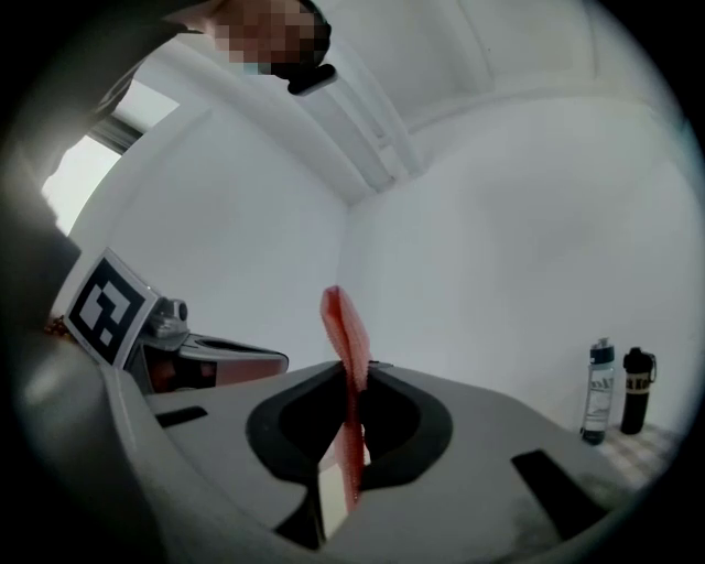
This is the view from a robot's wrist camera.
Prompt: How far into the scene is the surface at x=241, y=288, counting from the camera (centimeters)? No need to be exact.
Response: 54

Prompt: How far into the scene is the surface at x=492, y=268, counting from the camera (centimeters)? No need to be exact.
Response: 44

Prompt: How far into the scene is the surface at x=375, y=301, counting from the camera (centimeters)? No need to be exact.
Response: 71

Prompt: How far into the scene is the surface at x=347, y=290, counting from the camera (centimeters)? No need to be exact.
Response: 83

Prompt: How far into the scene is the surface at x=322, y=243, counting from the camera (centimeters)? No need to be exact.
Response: 87

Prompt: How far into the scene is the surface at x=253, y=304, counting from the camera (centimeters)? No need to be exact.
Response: 57

